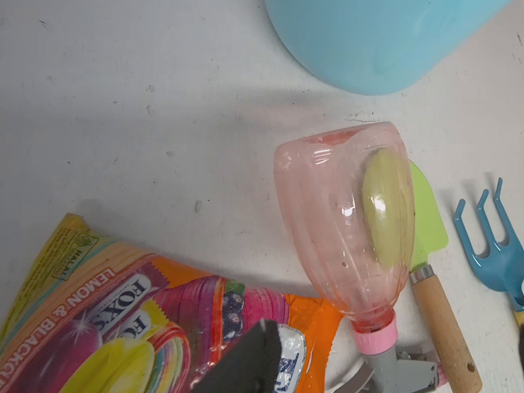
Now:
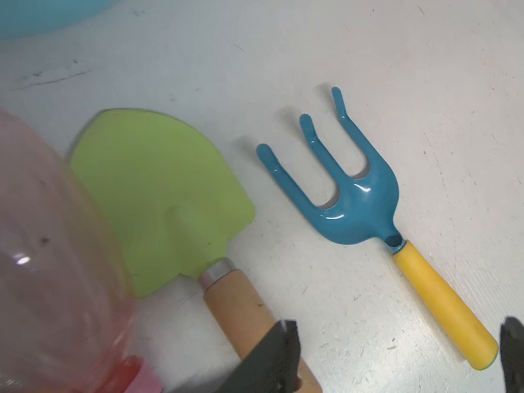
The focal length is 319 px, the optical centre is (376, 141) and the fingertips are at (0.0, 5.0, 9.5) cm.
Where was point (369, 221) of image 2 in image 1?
[503, 279]
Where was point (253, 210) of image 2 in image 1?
[447, 241]
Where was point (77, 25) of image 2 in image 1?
[379, 96]
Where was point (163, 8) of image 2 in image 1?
[415, 96]
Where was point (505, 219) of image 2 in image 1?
out of view
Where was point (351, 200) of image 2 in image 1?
[495, 259]
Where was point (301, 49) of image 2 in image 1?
[479, 144]
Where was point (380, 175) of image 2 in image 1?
[515, 250]
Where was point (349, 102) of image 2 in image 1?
[502, 191]
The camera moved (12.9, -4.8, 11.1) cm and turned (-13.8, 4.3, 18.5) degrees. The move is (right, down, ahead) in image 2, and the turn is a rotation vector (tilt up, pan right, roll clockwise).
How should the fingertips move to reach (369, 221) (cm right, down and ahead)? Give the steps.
In image 1: (503, 279)
Lens distortion: small
Corrected for the turn = (503, 279) rotated by (13.8, -4.3, -18.5) degrees = (492, 155)
Disparity in x = 492 - 369 = 123 px
Pixels from centre = 492 - 376 = 116 px
Depth = (focal length * move right - pixels from centre * move ahead) / disparity = (319 * 12.9 - 116 * 11.1) / 123 = (4115.1 - 1287.6) / 123 = 2827.5 / 123 = 23.0 cm
Right of the camera: about -0.6 cm
Down from the camera: about 5.4 cm
Offset = (right, down, depth) - fingertips = (-0.6, 5.4, 23.0) - (0.0, 5.0, 9.5) = (-0.6, 0.4, 13.5) cm
Between the fingers? no
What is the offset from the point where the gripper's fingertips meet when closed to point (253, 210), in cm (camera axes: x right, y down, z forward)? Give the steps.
In image 1: (447, 241)
Lens distortion: small
Corrected for the turn = (447, 241) rotated by (13.8, -4.3, -18.5) degrees = (435, 139)
Disparity in x = 435 - 253 = 182 px
Pixels from centre = 435 - 376 = 59 px
Depth = (focal length * move right - pixels from centre * move ahead) / disparity = (319 * 12.9 - 59 * 11.1) / 182 = (4115.1 - 654.9) / 182 = 3460.2 / 182 = 19.0 cm
Right of the camera: about -7.4 cm
Down from the camera: about 3.9 cm
Offset = (right, down, depth) - fingertips = (-7.4, 3.9, 19.0) - (0.0, 5.0, 9.5) = (-7.4, -1.1, 9.5) cm
Between the fingers? no
